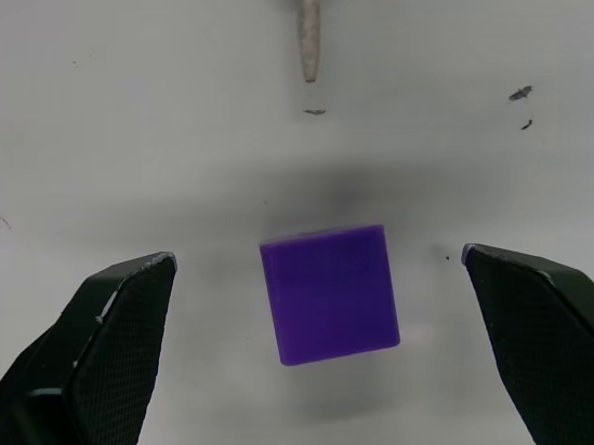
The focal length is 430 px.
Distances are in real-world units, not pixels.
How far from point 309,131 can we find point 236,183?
2.6 cm

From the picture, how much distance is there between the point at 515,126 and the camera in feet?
0.425

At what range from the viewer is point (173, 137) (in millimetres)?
121

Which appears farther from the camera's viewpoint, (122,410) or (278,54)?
(278,54)

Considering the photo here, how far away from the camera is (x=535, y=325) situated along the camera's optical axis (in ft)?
0.250

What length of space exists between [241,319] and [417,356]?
0.163 feet

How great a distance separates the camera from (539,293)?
7.5cm

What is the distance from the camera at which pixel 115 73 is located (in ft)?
0.397

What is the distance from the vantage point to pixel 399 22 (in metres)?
0.127

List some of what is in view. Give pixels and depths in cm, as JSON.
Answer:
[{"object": "purple block", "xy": [331, 294], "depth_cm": 9.9}]

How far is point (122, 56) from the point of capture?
12.1 centimetres

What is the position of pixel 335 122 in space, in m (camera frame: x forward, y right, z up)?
(0.125, 0.011, 0.029)

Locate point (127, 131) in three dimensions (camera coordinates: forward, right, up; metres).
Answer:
(0.120, -0.049, 0.026)

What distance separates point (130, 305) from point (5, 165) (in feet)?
0.255

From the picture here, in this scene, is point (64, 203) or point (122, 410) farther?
point (64, 203)

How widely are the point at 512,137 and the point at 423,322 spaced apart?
0.062 meters

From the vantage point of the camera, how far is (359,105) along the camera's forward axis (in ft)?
0.411

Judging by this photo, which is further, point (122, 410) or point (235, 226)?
point (235, 226)
